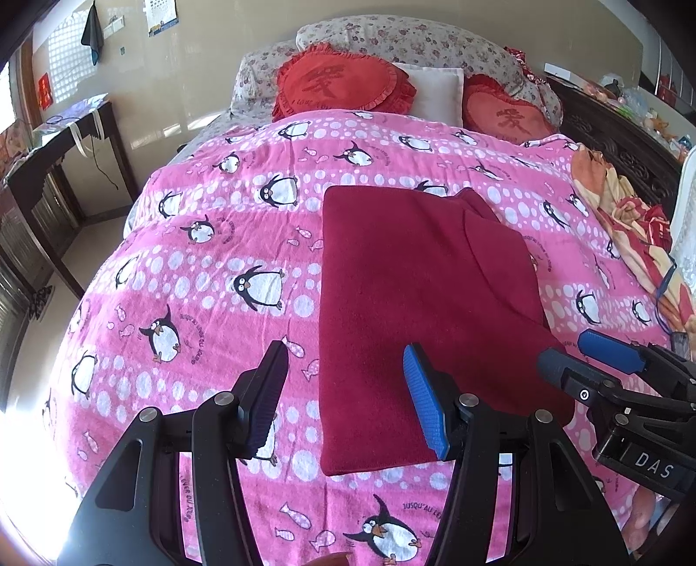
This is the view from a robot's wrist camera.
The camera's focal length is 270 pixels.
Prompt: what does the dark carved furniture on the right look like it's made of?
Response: wood, by the look of it

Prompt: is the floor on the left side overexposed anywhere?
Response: yes, near the bottom left

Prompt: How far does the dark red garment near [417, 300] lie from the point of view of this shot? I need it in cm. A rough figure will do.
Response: approximately 17 cm

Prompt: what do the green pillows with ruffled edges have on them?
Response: they're red, with a darker character on them

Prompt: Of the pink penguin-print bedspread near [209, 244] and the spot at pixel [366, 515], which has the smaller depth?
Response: the spot at pixel [366, 515]

